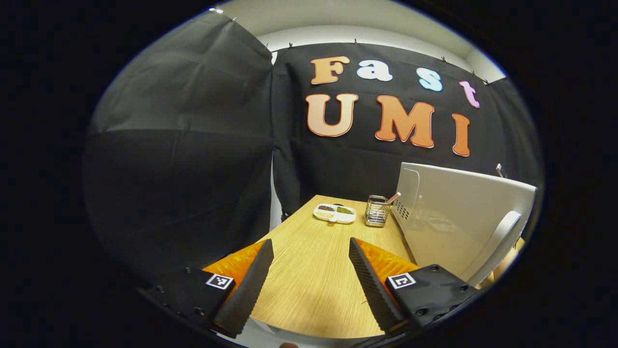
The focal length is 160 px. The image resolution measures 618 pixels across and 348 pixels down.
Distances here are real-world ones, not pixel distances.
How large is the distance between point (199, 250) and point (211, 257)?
0.09 metres

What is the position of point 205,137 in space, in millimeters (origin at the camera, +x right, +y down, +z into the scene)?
(-428, -189, 525)

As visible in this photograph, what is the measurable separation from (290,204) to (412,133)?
968 millimetres

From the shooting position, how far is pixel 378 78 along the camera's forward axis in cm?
72.8

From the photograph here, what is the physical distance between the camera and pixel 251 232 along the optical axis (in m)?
0.86

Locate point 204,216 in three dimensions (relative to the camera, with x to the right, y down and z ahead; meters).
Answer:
(-0.458, 0.198, 0.555)

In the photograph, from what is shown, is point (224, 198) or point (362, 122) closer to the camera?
point (224, 198)

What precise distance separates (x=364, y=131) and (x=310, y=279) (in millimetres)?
851

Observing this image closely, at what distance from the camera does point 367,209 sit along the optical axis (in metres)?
0.54

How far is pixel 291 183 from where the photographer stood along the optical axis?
1.06 meters

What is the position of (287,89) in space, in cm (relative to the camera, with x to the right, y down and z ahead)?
(-14.9, -71.0, 93.5)

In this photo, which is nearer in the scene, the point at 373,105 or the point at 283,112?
the point at 373,105

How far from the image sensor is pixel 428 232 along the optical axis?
0.26 metres

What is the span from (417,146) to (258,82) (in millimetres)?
1079

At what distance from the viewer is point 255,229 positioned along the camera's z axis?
0.89 m

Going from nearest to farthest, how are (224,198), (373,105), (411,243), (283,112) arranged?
(411,243)
(224,198)
(373,105)
(283,112)

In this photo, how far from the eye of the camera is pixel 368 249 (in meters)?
0.11

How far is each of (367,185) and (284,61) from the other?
4.085ft

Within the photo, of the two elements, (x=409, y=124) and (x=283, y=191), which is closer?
(x=409, y=124)

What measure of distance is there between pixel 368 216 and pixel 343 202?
0.874 ft

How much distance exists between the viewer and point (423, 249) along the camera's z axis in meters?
0.25

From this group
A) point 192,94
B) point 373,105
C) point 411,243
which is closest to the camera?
point 411,243

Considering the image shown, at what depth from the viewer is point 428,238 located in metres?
0.24
